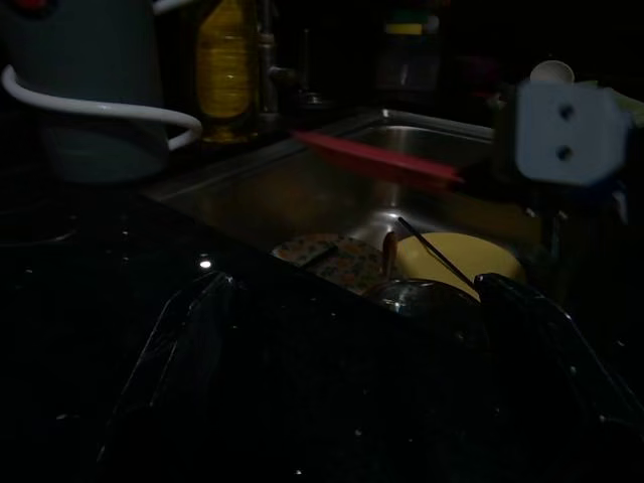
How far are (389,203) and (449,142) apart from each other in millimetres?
144

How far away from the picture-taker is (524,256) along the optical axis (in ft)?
2.111

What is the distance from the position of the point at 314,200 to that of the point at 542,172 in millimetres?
437

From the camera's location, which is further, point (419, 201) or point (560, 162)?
point (419, 201)

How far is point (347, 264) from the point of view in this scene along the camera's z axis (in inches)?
22.88

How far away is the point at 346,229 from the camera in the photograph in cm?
68.1

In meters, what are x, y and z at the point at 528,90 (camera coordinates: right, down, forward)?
(0.084, -0.060, 0.167)

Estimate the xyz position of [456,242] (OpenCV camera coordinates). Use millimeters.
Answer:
(217, 9, 675)

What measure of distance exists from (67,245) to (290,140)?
1.055 feet

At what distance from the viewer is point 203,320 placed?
0.281ft

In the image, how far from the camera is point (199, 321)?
0.084 meters

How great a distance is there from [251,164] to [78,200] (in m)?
0.198

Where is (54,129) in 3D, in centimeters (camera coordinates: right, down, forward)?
(-23.0, -9.1, 34.5)

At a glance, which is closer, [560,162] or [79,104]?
[560,162]

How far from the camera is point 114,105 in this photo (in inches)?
12.75

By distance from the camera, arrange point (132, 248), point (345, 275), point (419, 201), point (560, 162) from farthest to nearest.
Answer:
point (419, 201), point (345, 275), point (132, 248), point (560, 162)

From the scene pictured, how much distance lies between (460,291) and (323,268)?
20.3 cm

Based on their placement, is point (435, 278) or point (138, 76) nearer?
point (138, 76)

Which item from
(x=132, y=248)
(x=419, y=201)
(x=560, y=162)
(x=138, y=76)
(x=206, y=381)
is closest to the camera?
(x=206, y=381)

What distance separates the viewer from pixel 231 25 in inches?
17.44

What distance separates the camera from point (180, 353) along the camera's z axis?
0.240 ft

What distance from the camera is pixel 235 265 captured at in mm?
269

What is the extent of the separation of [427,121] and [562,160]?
1.812 ft
